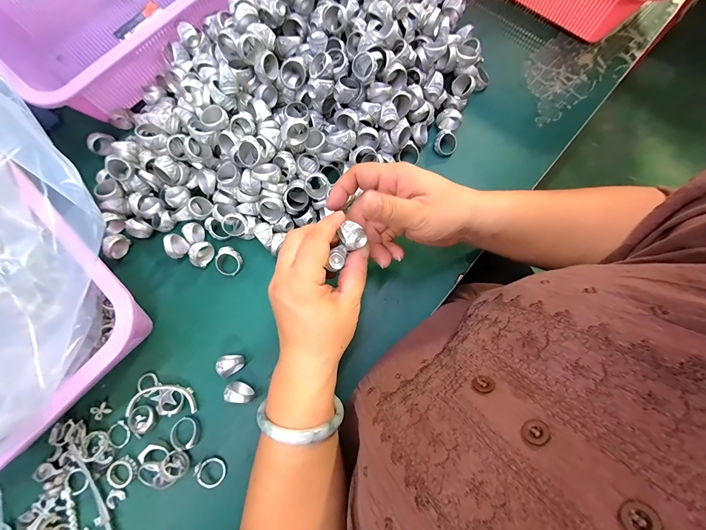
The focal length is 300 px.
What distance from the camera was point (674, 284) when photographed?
0.168m

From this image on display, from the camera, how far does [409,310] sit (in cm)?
31.0

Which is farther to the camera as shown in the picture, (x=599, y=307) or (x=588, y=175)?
(x=588, y=175)

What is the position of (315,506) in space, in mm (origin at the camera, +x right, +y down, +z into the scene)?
(-28, 176, 219)

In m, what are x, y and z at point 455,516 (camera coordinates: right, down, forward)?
(0.050, 0.122, 0.146)

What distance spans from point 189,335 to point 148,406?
0.071 metres

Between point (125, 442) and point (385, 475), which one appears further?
point (125, 442)

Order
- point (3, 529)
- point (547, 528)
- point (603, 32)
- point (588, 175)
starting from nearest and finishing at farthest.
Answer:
point (547, 528)
point (3, 529)
point (603, 32)
point (588, 175)

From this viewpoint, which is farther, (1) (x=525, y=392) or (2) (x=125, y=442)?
(2) (x=125, y=442)

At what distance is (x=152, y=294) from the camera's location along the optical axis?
1.036 feet

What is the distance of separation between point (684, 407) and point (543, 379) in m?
0.054

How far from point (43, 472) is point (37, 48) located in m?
0.474

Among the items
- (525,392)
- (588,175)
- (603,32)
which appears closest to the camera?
(525,392)

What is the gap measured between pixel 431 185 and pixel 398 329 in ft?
0.480

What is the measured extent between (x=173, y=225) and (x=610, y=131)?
5.120ft

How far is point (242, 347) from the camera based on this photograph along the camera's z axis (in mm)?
304

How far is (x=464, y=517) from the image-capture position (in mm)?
145

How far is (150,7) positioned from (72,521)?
22.42 inches

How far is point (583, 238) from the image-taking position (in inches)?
10.46

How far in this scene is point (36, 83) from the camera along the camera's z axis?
349 mm

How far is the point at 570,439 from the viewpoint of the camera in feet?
0.488

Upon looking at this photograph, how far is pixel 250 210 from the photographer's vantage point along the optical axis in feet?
1.043

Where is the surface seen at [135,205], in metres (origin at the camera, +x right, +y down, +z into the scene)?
(-0.231, -0.064, 0.320)
